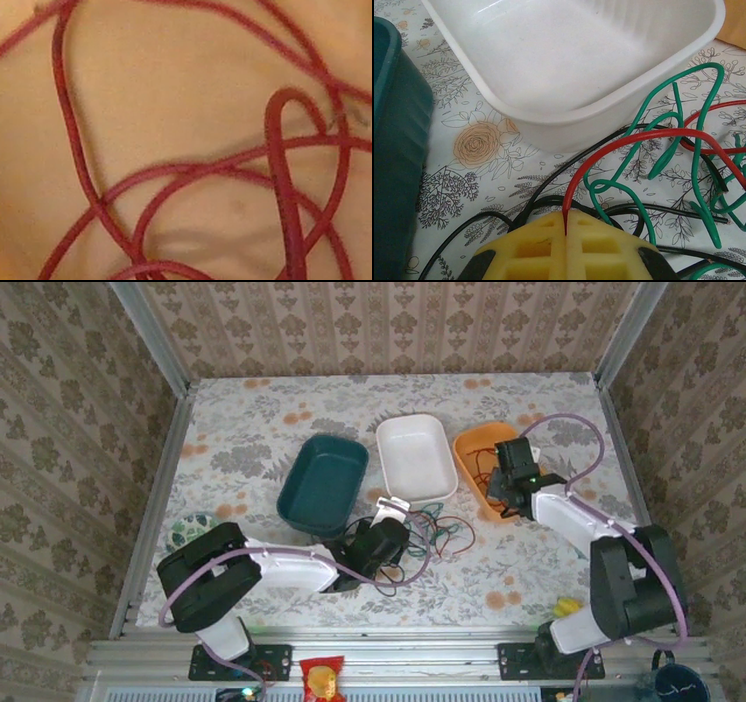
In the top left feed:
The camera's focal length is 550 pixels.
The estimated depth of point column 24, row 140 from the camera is 19.0 centimeters.
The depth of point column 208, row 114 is 17.7 centimeters.
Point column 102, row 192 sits 17.8 centimeters from the camera.
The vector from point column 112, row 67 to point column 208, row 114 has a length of 3.7 centimeters.
